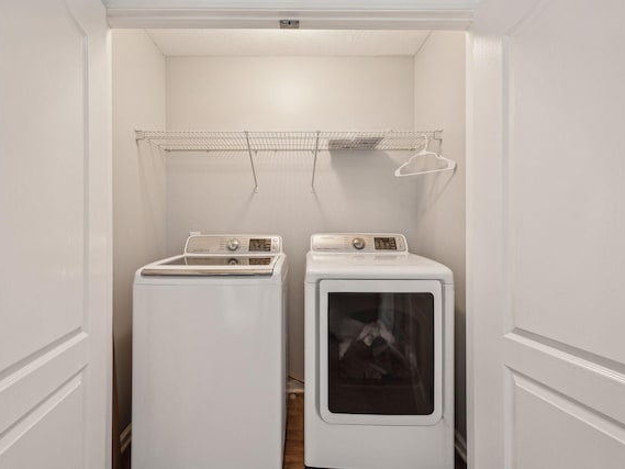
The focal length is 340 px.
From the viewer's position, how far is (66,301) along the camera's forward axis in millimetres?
942

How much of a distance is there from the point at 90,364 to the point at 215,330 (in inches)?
20.4

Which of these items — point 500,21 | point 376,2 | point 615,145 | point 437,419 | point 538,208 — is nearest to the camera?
point 615,145

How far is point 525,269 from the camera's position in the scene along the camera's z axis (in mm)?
922

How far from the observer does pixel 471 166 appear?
3.96 ft

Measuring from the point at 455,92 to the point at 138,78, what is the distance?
1.82 m

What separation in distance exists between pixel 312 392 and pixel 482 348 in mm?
776

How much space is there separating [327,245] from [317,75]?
1.24 m

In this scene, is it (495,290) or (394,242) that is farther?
(394,242)

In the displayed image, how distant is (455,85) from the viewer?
186 cm

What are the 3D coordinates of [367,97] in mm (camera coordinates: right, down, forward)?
(398, -996, 2489)

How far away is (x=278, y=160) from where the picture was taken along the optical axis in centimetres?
247

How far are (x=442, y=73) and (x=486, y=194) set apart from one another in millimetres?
1249

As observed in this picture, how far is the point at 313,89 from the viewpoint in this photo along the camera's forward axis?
247 centimetres

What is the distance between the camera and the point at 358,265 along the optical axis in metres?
1.63

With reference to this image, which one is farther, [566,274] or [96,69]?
[96,69]

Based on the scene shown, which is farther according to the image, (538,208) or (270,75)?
(270,75)

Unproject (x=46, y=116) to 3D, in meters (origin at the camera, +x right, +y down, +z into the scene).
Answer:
(-0.65, -0.29, 0.84)

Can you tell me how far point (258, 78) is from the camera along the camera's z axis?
248 cm

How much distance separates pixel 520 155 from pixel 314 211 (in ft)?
5.39

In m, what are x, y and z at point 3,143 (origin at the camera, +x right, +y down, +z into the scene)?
(-0.63, -0.19, 0.70)

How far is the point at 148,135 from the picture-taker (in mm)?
2156

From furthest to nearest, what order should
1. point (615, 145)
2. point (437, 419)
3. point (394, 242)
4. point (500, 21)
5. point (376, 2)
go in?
1. point (394, 242)
2. point (437, 419)
3. point (376, 2)
4. point (500, 21)
5. point (615, 145)
